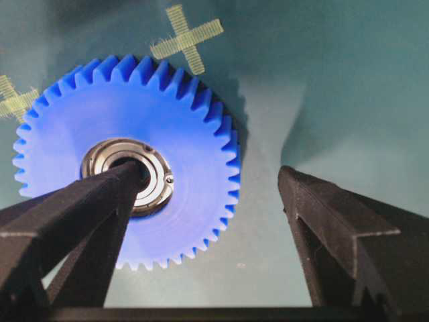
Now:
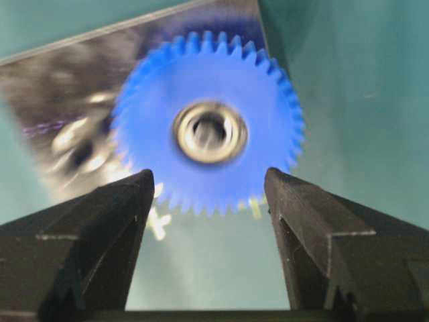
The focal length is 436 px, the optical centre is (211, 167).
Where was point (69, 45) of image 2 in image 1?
out of view
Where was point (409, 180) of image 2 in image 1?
out of view
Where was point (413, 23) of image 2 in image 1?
out of view
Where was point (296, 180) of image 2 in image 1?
on the gripper
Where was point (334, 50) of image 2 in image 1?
out of view
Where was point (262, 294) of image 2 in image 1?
[233, 247]
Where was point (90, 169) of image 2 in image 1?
out of view
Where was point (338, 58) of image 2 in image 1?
out of view
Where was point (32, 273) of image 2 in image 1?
on the gripper
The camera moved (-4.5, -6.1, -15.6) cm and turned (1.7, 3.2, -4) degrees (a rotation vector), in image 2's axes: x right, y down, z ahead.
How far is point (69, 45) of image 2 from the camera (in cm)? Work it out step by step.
Same point in image 1: out of view, so can't triangulate
Depth ≈ 24.6 cm
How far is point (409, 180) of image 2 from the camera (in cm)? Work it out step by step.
Same point in image 1: out of view, so can't triangulate
Depth ≈ 29.8 cm
